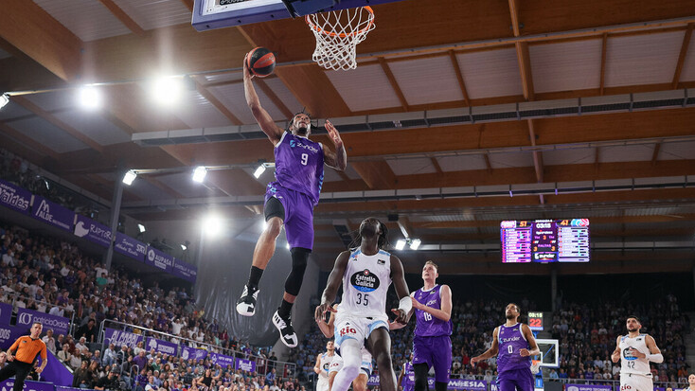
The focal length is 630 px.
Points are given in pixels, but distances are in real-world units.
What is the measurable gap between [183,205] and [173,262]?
3.08 metres

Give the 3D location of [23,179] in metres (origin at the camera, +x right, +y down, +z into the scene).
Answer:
(-11.98, -0.59, 23.13)

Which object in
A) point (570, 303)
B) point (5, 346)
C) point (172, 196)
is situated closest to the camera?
point (5, 346)

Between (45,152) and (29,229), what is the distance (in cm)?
315

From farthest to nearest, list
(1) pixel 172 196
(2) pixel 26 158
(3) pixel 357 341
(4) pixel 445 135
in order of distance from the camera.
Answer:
1. (1) pixel 172 196
2. (2) pixel 26 158
3. (4) pixel 445 135
4. (3) pixel 357 341

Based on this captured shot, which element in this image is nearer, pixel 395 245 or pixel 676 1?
pixel 676 1

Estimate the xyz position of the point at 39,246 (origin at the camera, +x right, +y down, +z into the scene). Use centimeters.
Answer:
(-1143, 190, 2322)

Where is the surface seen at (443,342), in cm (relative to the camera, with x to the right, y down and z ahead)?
(142, 217, 930)

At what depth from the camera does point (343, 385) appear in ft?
19.4

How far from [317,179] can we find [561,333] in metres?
30.1

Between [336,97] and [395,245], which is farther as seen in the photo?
[395,245]

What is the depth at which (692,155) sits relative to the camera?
21409mm

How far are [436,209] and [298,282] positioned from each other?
19730 millimetres

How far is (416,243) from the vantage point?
29797 mm

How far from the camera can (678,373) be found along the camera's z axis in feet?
94.4

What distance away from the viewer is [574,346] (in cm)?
3226

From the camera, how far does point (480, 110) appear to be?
17.7 metres

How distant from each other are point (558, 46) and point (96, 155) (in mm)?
17936

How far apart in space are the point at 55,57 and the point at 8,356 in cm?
858

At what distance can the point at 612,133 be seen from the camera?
18807 millimetres

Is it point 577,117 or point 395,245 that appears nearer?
point 577,117

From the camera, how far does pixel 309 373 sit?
3194cm

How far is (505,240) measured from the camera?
23340mm
